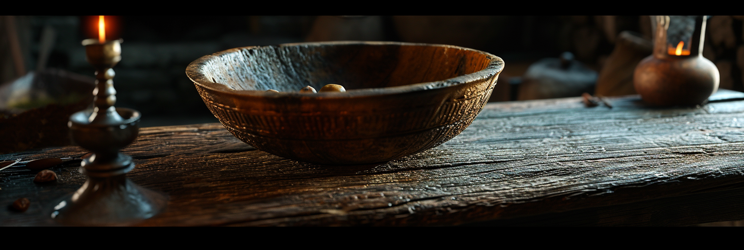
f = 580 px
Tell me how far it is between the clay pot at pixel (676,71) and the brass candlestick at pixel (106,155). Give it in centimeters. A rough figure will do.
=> About 76cm.
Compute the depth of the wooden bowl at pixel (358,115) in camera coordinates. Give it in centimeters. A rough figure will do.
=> About 50cm.
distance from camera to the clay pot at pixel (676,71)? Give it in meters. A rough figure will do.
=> About 0.85m.
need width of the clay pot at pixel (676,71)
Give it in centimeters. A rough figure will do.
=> About 12cm.
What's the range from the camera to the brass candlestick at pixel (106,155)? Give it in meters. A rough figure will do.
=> About 0.49m.
